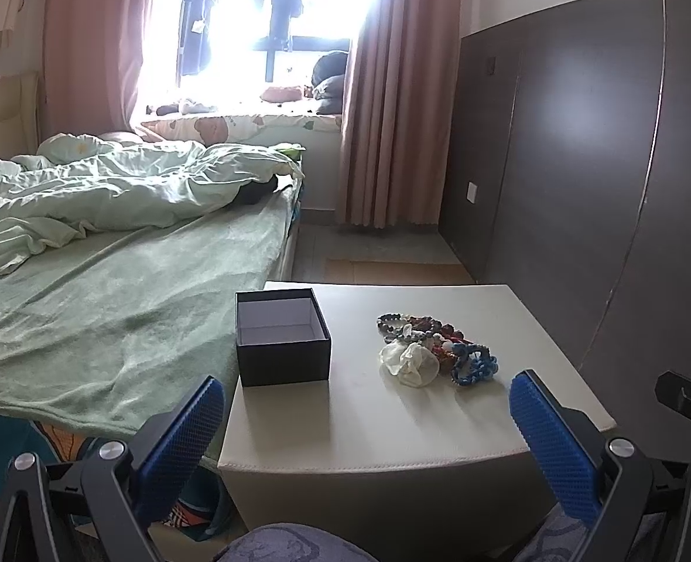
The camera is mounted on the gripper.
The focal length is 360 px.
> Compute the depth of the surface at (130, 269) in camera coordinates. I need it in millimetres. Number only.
610
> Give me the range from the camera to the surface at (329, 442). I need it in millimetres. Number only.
328
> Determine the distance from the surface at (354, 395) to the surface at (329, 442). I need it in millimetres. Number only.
74
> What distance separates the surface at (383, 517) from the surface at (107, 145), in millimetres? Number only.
1622
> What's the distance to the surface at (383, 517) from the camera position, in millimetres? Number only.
337
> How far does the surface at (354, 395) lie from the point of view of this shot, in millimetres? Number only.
390
